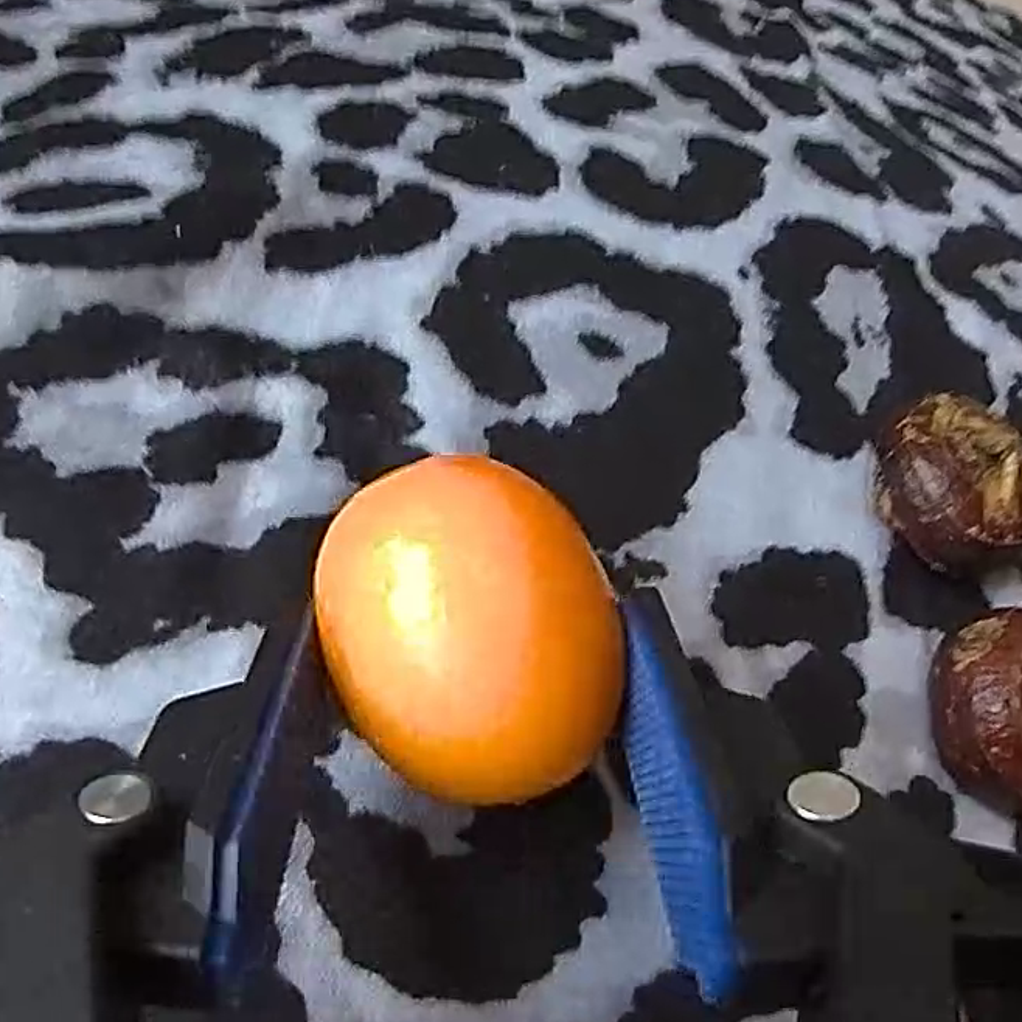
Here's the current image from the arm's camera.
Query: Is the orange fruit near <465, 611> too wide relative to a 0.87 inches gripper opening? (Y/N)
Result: Y
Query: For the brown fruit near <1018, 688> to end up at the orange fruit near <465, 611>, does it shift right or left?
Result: Left
